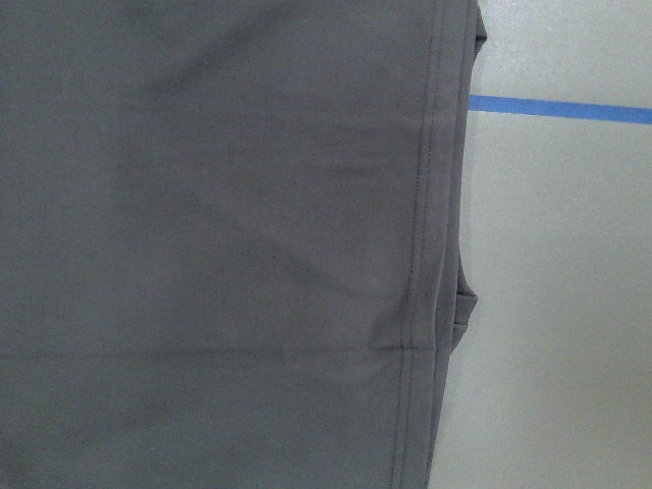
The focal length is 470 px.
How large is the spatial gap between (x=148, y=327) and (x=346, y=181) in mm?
160

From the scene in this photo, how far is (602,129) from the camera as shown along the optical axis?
29.8cm

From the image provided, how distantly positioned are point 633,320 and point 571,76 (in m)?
0.16

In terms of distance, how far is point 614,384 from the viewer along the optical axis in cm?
29.5

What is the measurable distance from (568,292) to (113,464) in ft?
1.03

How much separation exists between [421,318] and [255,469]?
0.472ft

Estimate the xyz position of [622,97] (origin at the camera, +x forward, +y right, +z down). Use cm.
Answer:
(29.8, 18.8, -9.3)

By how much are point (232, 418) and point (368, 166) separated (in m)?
0.18

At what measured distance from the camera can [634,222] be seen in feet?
0.97

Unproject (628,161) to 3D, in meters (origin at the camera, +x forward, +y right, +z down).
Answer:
(0.297, 0.190, -0.052)

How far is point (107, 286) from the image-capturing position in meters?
0.31

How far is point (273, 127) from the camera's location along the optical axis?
30.6 cm

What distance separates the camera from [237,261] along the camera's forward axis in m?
0.31

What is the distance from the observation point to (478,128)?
0.990 feet

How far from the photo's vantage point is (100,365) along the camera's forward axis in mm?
307

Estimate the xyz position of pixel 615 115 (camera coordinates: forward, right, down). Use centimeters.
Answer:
(29.8, 18.3, -8.1)

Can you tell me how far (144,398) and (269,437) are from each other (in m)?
0.09

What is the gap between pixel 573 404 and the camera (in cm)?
29.6
